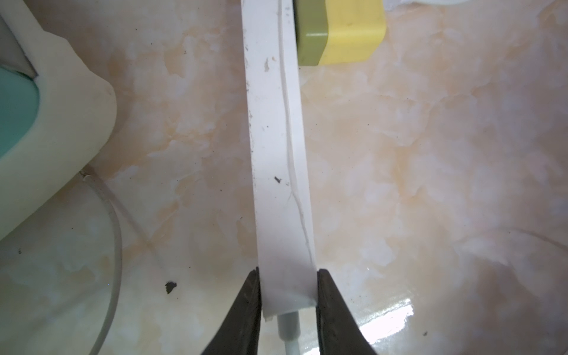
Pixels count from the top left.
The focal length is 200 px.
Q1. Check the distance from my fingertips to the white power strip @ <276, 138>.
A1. Close to 6.4 cm.

